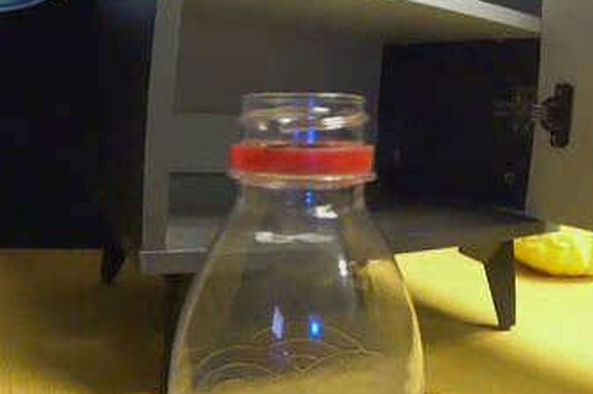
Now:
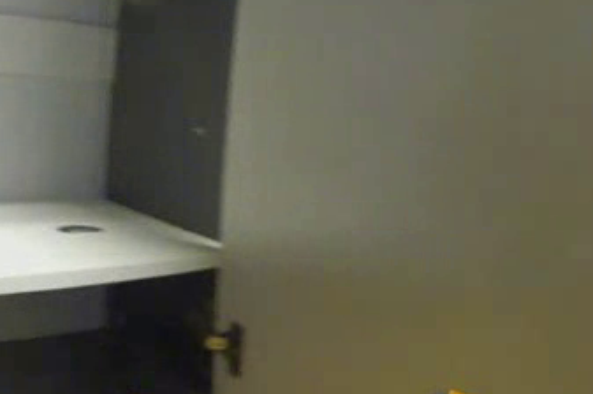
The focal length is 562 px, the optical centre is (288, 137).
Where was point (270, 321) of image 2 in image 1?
out of view
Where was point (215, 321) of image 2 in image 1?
[536, 94]
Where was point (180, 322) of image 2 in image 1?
[492, 118]
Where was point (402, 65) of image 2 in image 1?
out of view
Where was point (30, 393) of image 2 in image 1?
hidden
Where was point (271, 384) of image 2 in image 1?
out of view
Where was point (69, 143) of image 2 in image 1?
out of view
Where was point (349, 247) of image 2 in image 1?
out of view
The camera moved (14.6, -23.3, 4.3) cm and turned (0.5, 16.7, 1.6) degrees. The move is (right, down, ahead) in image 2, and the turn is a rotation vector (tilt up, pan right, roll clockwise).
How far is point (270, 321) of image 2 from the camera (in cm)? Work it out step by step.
Same point in image 1: out of view, so can't triangulate
Estimated depth ≈ 44.4 cm
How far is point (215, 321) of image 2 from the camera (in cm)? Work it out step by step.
Same point in image 1: (536, 94)
Lens distortion: too large to triangulate
Estimated depth ≈ 49.8 cm
